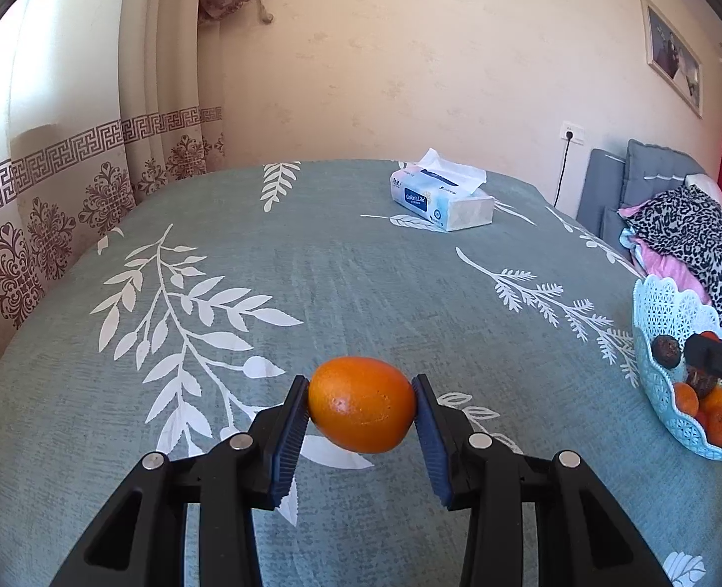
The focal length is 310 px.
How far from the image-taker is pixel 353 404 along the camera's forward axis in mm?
96

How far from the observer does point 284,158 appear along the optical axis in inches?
40.49

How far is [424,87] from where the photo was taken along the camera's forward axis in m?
0.942

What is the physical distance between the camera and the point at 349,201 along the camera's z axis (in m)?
0.420

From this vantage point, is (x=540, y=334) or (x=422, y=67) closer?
(x=540, y=334)

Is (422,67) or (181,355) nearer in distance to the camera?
(181,355)

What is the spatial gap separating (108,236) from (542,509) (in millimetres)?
516

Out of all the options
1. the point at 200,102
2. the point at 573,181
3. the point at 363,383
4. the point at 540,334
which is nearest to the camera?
the point at 363,383

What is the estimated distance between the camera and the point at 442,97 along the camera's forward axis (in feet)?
3.181

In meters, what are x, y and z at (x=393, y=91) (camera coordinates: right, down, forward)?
(0.118, -0.740, 0.943)

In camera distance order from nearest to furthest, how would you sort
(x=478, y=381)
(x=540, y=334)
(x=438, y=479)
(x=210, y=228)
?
1. (x=438, y=479)
2. (x=478, y=381)
3. (x=540, y=334)
4. (x=210, y=228)

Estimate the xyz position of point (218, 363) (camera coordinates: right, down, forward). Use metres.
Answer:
(-0.098, 0.047, 0.191)

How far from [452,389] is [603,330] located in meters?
0.189

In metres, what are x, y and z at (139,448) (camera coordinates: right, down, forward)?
(-0.133, 0.091, 0.130)

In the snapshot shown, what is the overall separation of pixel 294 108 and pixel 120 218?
2.484 feet

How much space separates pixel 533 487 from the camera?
59 millimetres

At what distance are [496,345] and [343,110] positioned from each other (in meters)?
1.035

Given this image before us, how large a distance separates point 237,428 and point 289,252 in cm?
19.5

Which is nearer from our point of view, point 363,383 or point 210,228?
point 363,383

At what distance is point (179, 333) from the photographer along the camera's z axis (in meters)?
0.210

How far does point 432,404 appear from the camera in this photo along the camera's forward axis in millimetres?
97

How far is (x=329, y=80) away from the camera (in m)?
0.890
